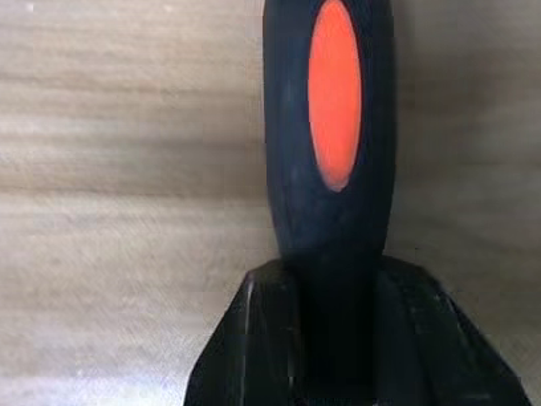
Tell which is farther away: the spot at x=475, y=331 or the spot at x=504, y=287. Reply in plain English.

I think the spot at x=504, y=287.

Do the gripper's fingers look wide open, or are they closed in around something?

The fingers look closed in around something, with hardly any gap left between them and it.

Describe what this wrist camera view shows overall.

A black object with a bright orange-red oval patch, possibly a tool handle, extends up from between two dark gripper fingers at the bottom of the view. Behind it is a light brown surface with a streaky, wood-like grain. Nothing else can be seen on the surface.

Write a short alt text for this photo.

A black object with an orange-red oval inset sits between dark gripper fingers above a wood-grain surface.

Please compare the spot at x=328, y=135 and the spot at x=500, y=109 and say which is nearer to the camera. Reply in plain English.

the spot at x=328, y=135

